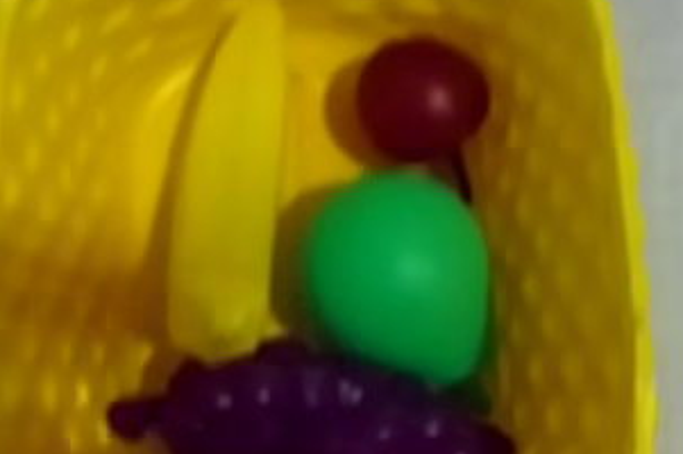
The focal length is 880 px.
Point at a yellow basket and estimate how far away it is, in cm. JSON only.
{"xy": [53, 132], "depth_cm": 26.5}
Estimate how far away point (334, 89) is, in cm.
34.2
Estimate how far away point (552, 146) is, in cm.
27.5
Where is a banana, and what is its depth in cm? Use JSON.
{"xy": [230, 178], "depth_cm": 30.4}
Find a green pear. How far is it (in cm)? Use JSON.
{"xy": [398, 271], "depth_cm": 27.8}
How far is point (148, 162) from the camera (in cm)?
32.3
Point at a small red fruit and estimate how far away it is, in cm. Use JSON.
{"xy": [420, 96], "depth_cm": 30.6}
